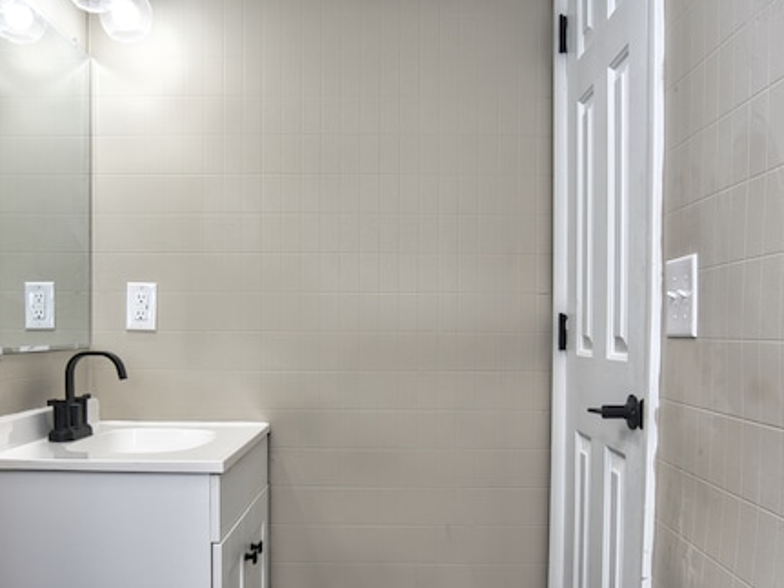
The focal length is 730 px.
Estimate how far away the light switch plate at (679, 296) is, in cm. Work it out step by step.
Edge pixels: (681, 256), (680, 339)
True size: about 13.6 cm
Apparent size = sqrt((681 - 680)^2 + (339 - 256)^2) = 83 px
Depth = focal length * true size / apparent size = 730 * 13.6 / 83 = 119.6 cm
